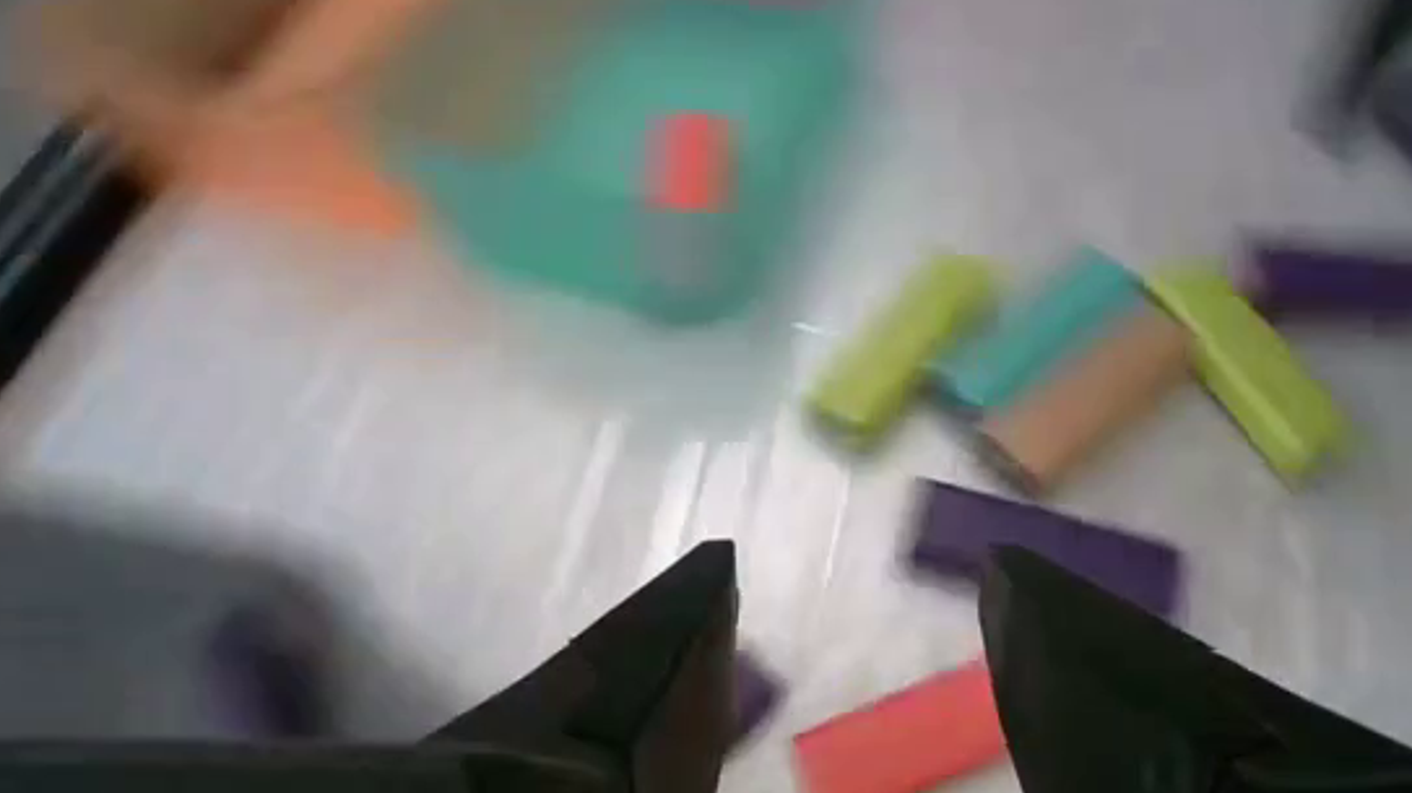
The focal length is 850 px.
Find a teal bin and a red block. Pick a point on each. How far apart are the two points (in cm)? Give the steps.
Teal bin: pixel (664, 50), depth ≈ 35.0 cm
Red block: pixel (919, 739), depth ≈ 21.2 cm
Offset in the image plane ≈ 25.1 cm
Depth offset = 35.0 - 21.2 = 13.8 cm
Distance = sqrt(offset in the image plane^2 + depth offset^2) = sqrt(25.1^2 + 13.8^2) = 28.6 cm
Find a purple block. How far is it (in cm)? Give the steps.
Location: (971, 521)
Edges: (919, 523), (1179, 586)
Size in the image = sqrt((1179 - 919)^2 + (586 - 523)^2) = 268 px
Real size ≈ 7.2 cm
Distance from the camera = focal length * real size / size in the image = 850 * 7.2 / 268 = 22.8 cm
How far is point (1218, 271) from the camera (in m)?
0.272
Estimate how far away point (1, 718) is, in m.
0.238
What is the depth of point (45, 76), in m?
0.273
